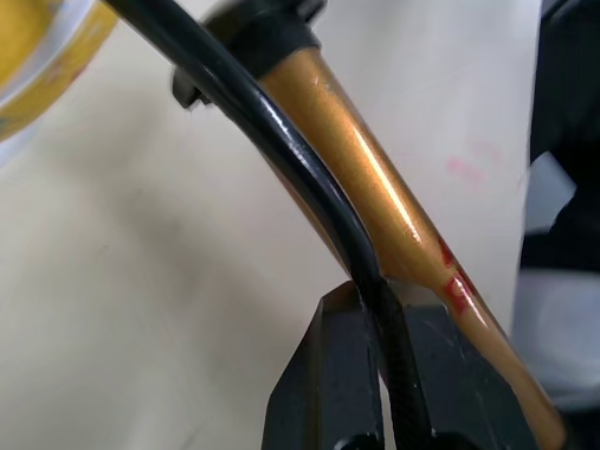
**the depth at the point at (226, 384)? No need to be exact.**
13 cm.

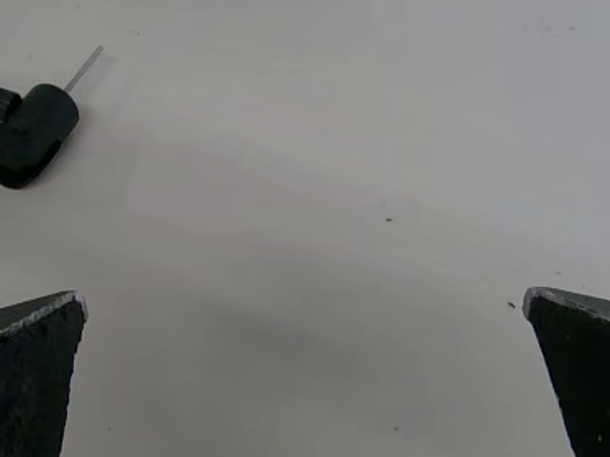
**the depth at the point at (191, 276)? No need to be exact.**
17 cm.

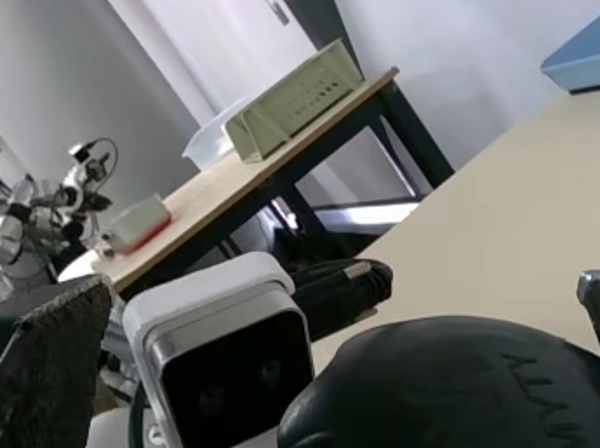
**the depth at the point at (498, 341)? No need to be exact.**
9 cm.

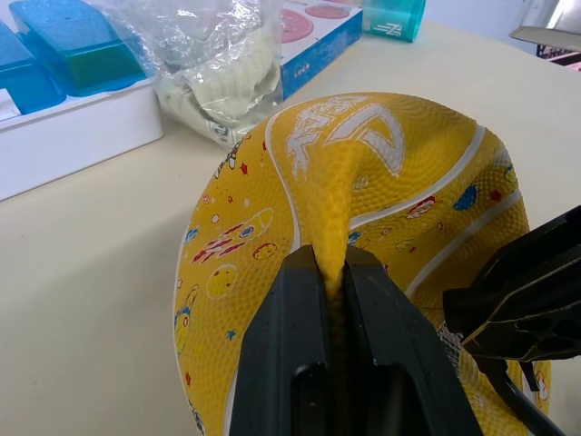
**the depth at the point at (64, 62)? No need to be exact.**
27 cm.

